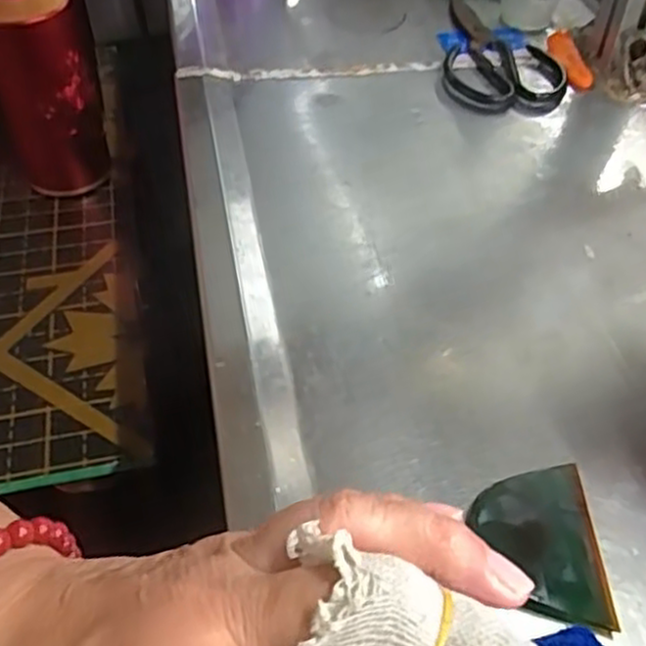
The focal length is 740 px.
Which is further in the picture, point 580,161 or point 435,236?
point 435,236

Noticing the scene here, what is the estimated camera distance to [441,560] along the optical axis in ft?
0.56

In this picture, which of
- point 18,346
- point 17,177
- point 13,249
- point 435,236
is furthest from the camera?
point 435,236

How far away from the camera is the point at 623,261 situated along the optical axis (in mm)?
756

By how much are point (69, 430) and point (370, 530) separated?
42.5 cm

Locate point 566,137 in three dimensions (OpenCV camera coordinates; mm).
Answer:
(230, -175, 697)

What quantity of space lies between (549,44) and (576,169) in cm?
12.0

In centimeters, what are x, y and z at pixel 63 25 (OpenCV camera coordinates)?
(-21.5, -24.6, 62.0)

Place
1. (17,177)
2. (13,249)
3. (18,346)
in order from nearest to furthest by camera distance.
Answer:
(18,346), (13,249), (17,177)

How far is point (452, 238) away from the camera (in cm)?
81.6

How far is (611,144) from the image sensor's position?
687 mm

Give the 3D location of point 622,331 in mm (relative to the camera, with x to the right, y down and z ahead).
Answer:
(326, 9, 794)

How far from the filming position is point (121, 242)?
68.5 cm

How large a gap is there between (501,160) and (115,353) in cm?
41.1

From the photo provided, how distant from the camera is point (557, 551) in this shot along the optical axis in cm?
33.9

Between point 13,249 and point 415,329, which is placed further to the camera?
point 415,329

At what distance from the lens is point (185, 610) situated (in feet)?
0.52

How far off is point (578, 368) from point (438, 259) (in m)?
0.20

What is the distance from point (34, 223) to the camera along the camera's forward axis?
0.70 m

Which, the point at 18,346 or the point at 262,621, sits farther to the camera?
the point at 18,346

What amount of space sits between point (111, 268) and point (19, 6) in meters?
0.22

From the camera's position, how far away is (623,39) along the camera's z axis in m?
0.64

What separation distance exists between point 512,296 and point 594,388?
0.462 feet
